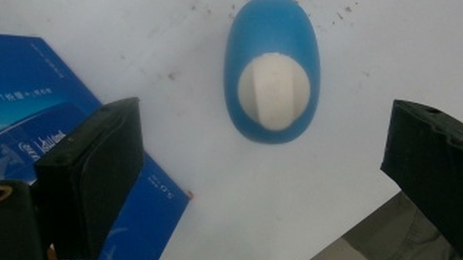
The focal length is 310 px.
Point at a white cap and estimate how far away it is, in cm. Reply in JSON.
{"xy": [275, 82], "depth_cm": 13.3}
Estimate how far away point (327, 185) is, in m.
0.337
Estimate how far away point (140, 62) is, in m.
0.337
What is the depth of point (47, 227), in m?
0.067
